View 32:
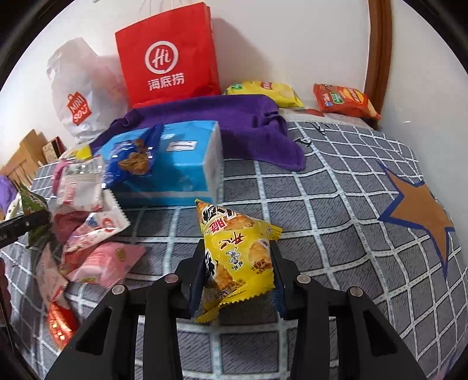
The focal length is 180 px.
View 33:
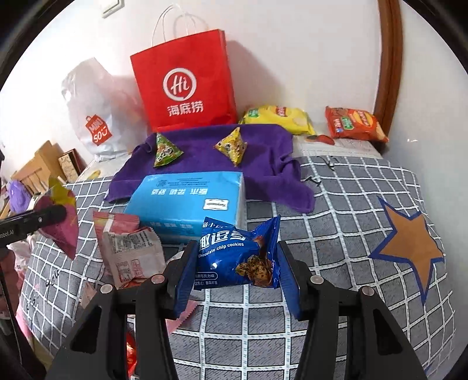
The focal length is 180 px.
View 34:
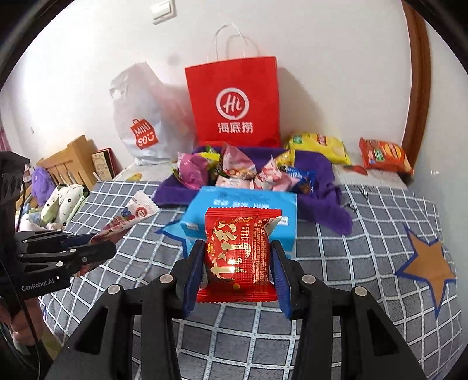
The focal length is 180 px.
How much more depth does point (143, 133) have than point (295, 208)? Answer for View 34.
222 mm
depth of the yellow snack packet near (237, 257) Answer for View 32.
83 mm
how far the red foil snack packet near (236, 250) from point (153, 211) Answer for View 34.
112 mm
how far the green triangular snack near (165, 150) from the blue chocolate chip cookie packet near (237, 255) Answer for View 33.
316 mm
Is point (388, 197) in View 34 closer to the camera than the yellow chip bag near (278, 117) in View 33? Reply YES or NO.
YES
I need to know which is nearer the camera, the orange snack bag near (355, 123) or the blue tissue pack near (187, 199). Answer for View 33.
the blue tissue pack
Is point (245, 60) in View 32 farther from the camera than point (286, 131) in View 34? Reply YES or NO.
NO
